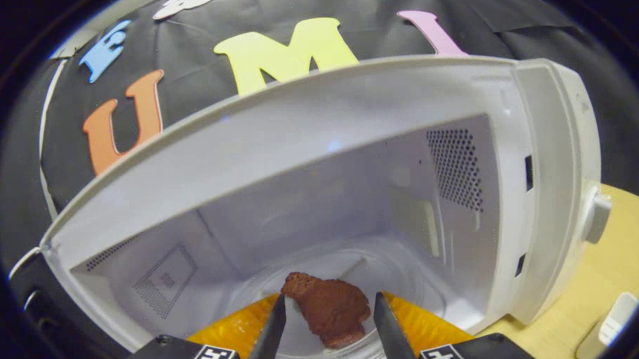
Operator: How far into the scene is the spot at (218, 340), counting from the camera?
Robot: ~70 mm
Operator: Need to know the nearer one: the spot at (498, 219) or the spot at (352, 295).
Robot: the spot at (498, 219)
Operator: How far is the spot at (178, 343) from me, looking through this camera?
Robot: ~53 mm
